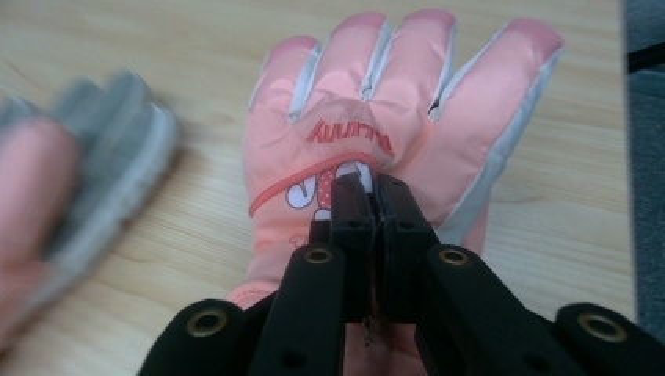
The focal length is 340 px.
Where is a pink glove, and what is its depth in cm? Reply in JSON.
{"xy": [356, 83], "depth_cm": 13.6}
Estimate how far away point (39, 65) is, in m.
0.249
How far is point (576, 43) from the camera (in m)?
0.224
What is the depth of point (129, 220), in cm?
18.6
